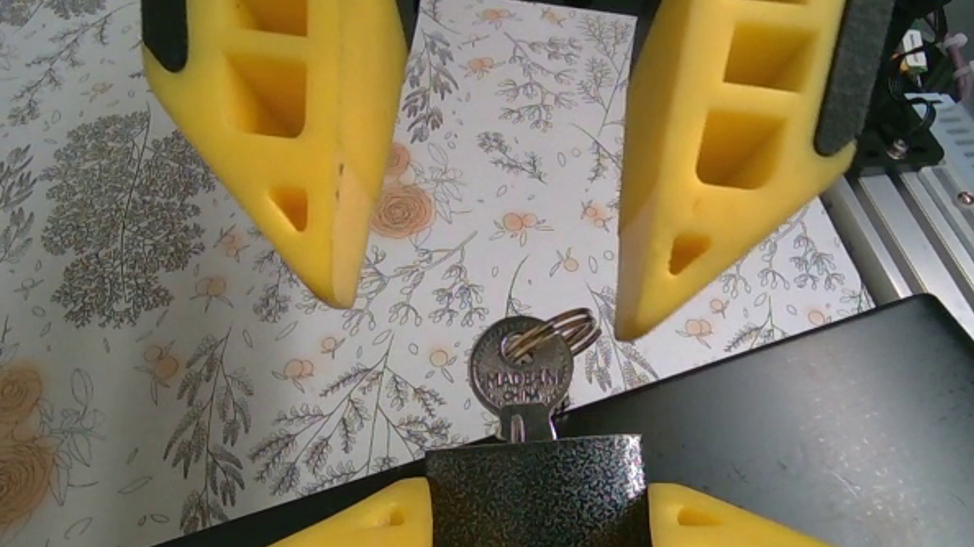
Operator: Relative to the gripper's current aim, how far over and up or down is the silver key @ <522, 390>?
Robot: left by 0.003 m, up by 0.015 m
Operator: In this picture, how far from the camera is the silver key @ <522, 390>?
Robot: 0.097 m
